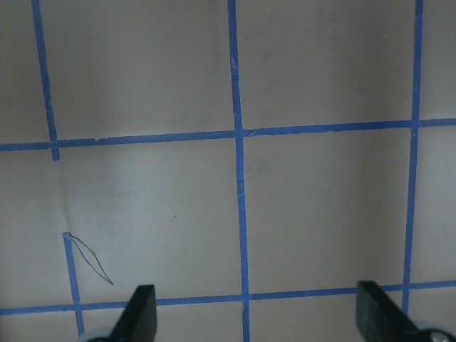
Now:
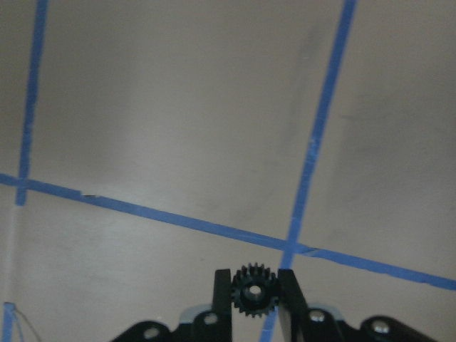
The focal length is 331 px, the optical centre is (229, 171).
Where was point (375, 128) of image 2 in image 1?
[267, 41]
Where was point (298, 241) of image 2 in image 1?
[243, 128]
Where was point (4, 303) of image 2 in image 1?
[63, 233]
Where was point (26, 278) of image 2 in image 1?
[73, 210]
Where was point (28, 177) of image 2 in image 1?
[57, 139]
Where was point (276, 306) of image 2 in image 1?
on the gripper
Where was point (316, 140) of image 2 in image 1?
[234, 59]
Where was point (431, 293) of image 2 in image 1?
[337, 137]
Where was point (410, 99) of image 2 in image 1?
[282, 16]
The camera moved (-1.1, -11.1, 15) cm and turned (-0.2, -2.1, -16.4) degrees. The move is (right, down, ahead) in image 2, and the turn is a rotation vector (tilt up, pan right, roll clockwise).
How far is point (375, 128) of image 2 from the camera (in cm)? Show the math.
In image 1: (267, 41)
Lens distortion: small
Corrected for the turn = (267, 41) rotated by (0.2, 2.1, 16.4) degrees = (315, 57)
Shift in y = 57 − 128 = -71 px
Pixels from centre = 57 − 171 = -114 px
Depth = (focal length × move down − pixels from centre × move ahead) ÷ shift = (331 × (-11.1) − (-114) × 15) ÷ (-71) = (-3674.1 − (-1710)) ÷ (-71) = -1964.1 ÷ (-71) = 27.7 cm
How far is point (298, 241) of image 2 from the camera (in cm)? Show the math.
In image 1: (243, 128)
Lens distortion: small
Corrected for the turn = (243, 128) rotated by (0.2, 2.1, 16.4) degrees = (267, 134)
Shift in y = 134 − 241 = -107 px
Pixels from centre = 134 − 171 = -37 px
Depth = (focal length × move down − pixels from centre × move ahead) ÷ shift = (331 × (-11.1) − (-37) × 15) ÷ (-107) = (-3674.1 − (-555)) ÷ (-107) = -3119.1 ÷ (-107) = 29.2 cm
